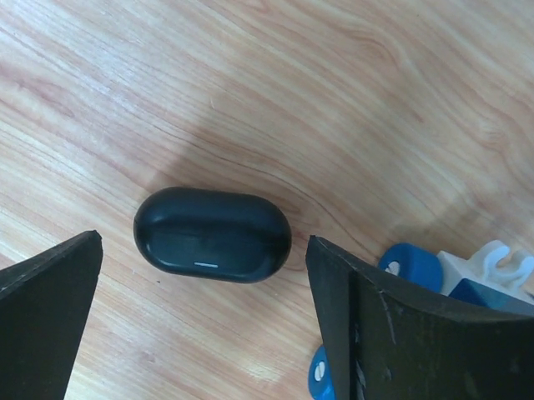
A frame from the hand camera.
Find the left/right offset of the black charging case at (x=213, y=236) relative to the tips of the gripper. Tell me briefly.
Roughly 5 mm right.
